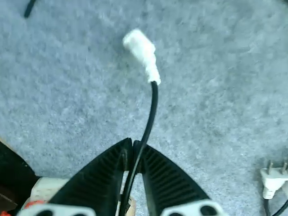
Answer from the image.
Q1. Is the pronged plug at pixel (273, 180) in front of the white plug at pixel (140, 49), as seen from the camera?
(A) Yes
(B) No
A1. B

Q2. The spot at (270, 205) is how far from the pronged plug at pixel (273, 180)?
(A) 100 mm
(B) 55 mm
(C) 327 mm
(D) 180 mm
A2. B

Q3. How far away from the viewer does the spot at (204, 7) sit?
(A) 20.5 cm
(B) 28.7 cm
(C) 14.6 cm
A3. C

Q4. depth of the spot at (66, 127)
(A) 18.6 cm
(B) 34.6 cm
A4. A

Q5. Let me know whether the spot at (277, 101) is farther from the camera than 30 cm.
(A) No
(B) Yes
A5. A

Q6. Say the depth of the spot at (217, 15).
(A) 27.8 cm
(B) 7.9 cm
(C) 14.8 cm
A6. C

